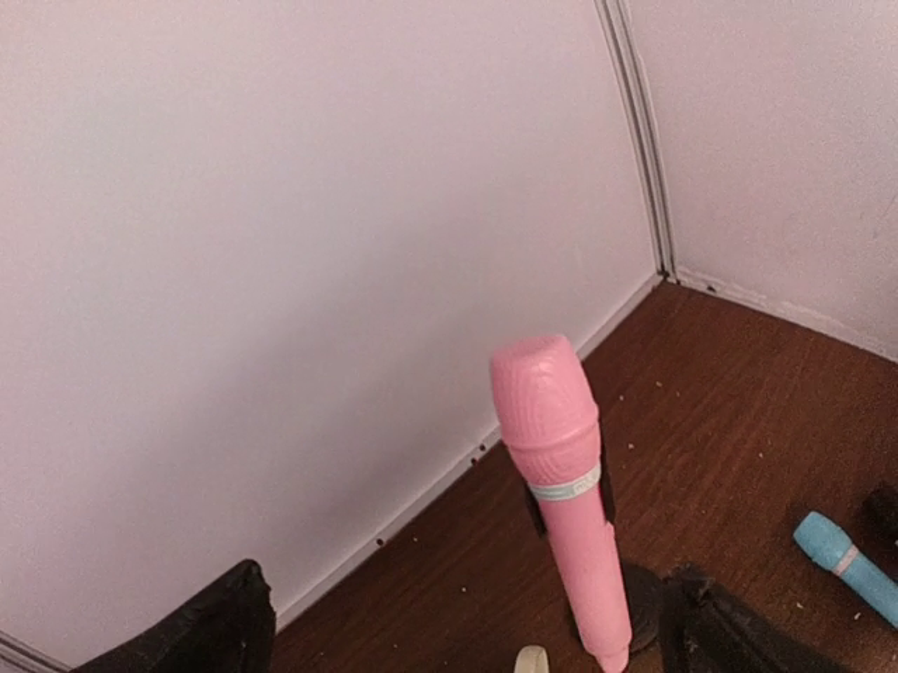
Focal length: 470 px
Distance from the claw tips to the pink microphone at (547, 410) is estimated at 105 mm.
